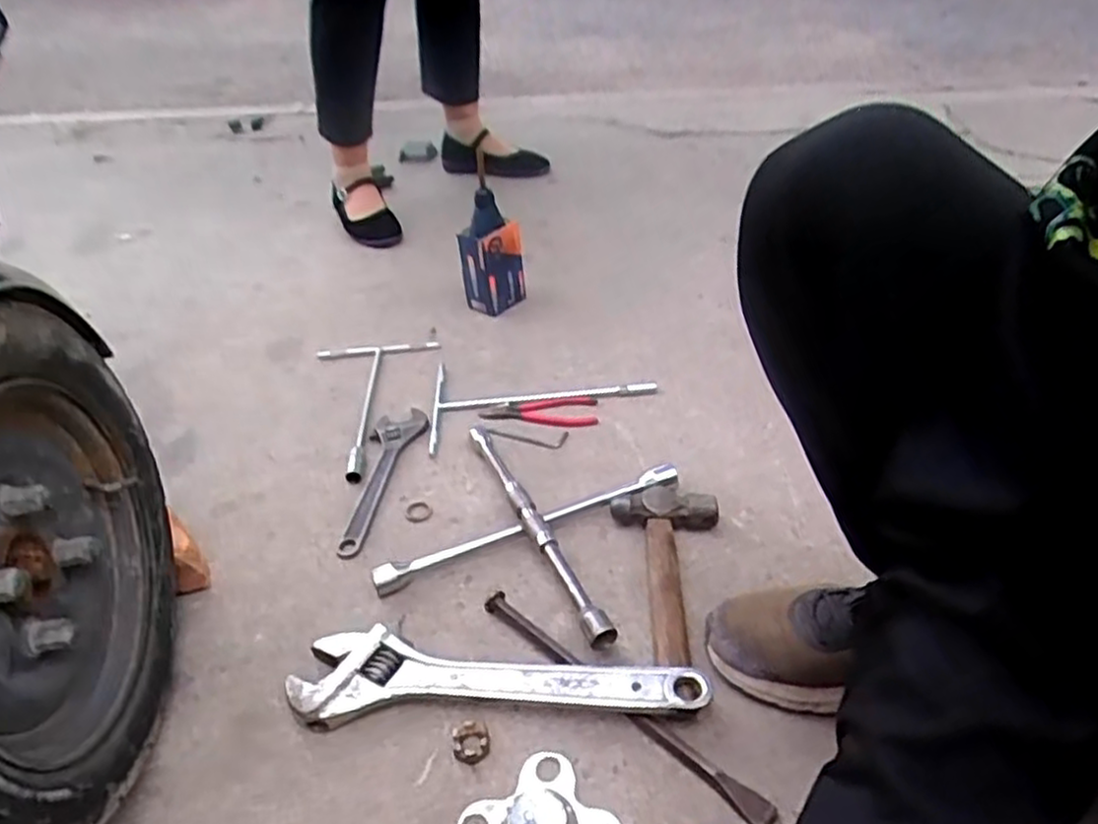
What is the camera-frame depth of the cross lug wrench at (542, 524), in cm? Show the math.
Opposite edges: (370, 573), (618, 633)
Physical size across the view ≈ 26.8 cm
Size in pixels = √((618 - 370)² + (633 - 573)²) = 255 px
Focal length ≈ 740 px
Distance = focal length · physical size / size in pixels = 740 · 26.8 / 255 = 77.8 cm
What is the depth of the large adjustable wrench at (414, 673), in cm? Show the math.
Opposite edges: (283, 686), (697, 670)
Physical size across the view ≈ 36.0 cm
Size in pixels = √((697 - 283)² + (686 - 670)²) = 414 px
Distance = focal length · physical size / size in pixels = 740 · 36.0 / 414 = 64.3 cm
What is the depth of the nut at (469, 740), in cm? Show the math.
Opposite edges: (471, 720), (471, 765)
Physical size across the view ≈ 3.7 cm
Size in pixels = 765 - 720 = 45 px
Distance = focal length · physical size / size in pixels = 740 · 3.7 / 45 = 60.8 cm
